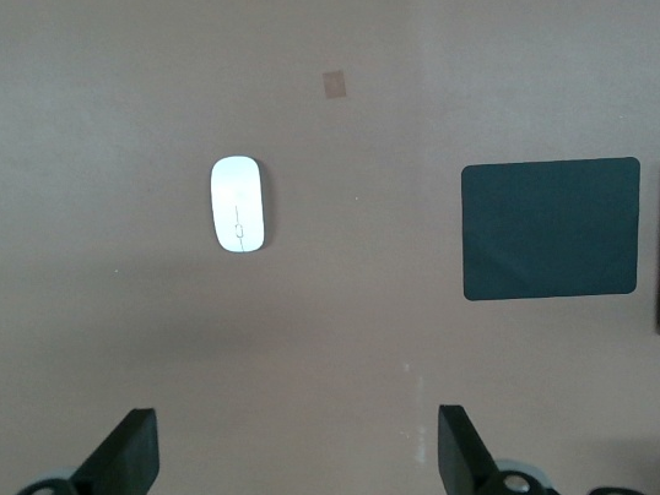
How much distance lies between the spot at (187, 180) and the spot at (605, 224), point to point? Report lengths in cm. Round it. Best guess: 49 centimetres.
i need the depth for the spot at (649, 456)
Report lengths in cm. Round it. 59 centimetres, roughly.
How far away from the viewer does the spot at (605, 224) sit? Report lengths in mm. I'd estimate 545 millimetres.
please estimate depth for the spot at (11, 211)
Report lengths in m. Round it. 0.57 metres from the camera.
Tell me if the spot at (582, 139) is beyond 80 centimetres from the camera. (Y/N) N
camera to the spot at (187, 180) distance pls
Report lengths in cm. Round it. Approximately 56 centimetres.
